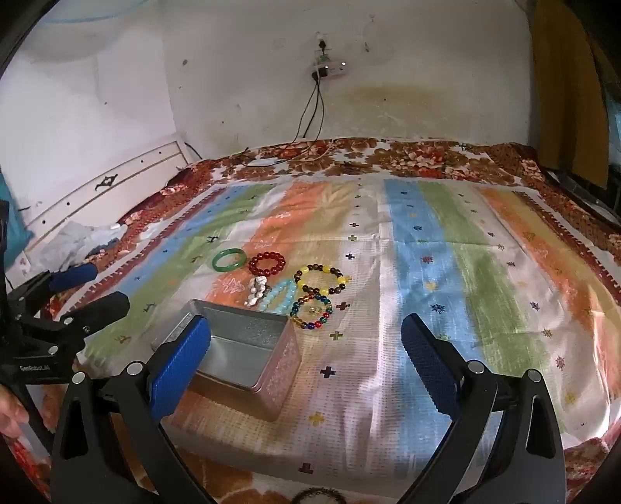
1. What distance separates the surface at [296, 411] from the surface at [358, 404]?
About 6.2 centimeters.
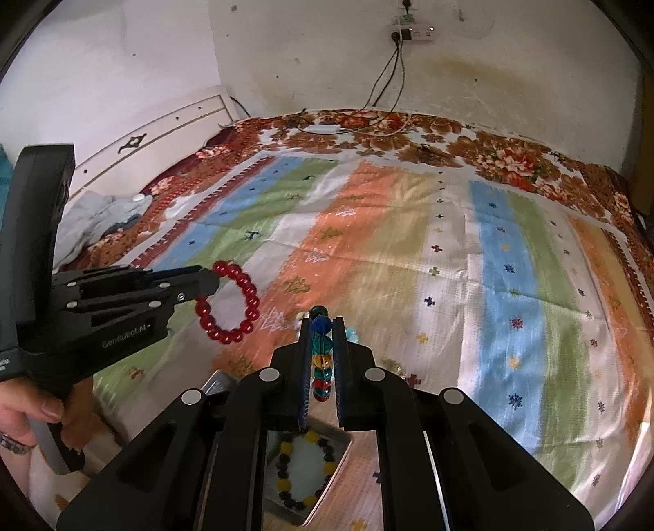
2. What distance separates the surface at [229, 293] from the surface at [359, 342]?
About 20.7 centimeters.
